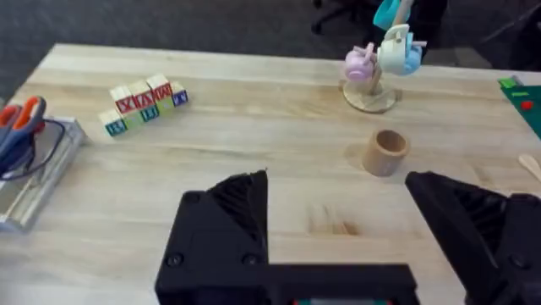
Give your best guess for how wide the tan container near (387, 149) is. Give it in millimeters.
53 millimeters
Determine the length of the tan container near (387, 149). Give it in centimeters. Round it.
8 centimeters
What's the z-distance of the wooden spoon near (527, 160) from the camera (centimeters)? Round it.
52 centimeters
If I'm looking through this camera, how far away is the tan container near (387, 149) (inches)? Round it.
19 inches
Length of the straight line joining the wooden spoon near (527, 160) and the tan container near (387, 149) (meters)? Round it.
0.25 meters
